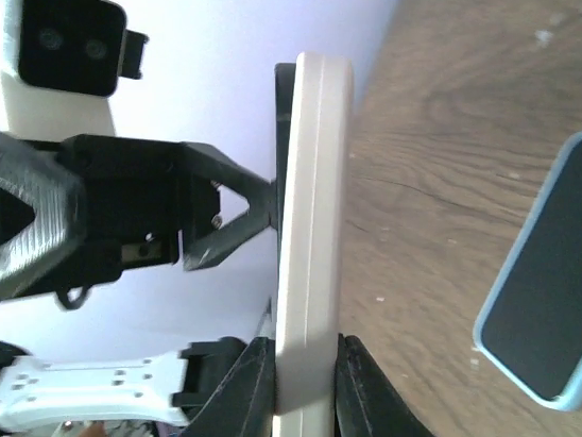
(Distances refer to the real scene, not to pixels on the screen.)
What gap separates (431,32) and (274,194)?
17.13 inches

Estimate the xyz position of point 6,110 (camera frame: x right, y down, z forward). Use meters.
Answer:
(-0.121, -0.046, 0.177)

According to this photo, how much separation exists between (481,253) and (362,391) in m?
0.276

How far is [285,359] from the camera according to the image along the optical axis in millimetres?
78

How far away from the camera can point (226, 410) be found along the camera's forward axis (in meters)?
0.062

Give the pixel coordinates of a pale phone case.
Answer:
(311, 191)

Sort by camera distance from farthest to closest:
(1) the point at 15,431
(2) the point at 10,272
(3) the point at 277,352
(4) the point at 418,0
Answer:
(4) the point at 418,0 > (1) the point at 15,431 > (2) the point at 10,272 > (3) the point at 277,352

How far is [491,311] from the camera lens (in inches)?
10.60

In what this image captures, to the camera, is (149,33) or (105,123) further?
(149,33)

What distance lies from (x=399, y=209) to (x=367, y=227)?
0.208 feet

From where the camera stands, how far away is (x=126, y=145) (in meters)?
0.198

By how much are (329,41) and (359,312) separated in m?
0.458

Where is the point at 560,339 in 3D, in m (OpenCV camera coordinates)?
(0.145, 0.065, 0.220)

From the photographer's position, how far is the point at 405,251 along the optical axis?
40.5cm

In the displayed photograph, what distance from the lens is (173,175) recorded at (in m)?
0.216

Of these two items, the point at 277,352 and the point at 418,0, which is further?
the point at 418,0

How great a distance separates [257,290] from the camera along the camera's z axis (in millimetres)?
760

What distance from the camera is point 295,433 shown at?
0.260 feet
